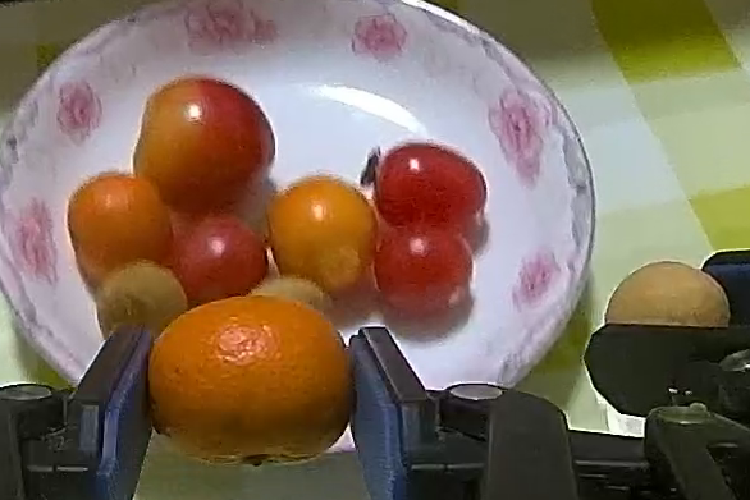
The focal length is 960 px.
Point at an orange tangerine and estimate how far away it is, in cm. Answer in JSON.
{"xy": [248, 376], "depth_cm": 13.4}
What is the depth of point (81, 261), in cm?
27.3
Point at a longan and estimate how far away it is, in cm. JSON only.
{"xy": [667, 296], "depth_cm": 17.4}
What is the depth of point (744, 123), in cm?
33.7
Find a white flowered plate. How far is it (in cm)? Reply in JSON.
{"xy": [397, 46], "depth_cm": 33.7}
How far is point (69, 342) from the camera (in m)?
0.248
